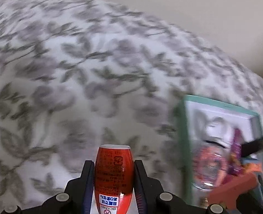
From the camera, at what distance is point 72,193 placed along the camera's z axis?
7.7 cm

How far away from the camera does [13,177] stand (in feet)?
0.553

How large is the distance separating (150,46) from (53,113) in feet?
0.782

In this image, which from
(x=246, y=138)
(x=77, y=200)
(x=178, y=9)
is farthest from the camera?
(x=178, y=9)

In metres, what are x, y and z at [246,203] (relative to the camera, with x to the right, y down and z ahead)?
(0.110, 0.084, 0.112)

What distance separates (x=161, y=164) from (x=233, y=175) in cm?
13.4

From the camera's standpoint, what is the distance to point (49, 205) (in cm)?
6.2

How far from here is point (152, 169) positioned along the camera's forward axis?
0.231 m

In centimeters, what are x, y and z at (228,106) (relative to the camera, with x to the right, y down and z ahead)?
(19.6, -0.4, 30.4)

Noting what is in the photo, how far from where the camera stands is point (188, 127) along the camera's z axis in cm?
24.6

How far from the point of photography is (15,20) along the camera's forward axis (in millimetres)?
296

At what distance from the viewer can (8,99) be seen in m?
0.213

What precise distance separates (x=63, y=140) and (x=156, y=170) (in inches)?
5.42

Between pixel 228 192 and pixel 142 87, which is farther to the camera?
pixel 142 87

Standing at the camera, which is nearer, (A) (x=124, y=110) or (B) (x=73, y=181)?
(B) (x=73, y=181)

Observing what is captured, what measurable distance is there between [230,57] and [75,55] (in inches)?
17.58

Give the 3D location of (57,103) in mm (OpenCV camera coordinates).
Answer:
(-109, -7, 236)

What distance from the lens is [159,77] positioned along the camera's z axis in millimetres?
313

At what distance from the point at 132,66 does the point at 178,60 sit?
11.5 centimetres

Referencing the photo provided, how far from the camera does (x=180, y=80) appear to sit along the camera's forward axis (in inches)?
12.82

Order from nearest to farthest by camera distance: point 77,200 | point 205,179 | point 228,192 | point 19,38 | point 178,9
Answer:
point 77,200 → point 228,192 → point 205,179 → point 19,38 → point 178,9

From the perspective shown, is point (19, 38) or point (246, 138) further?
point (246, 138)
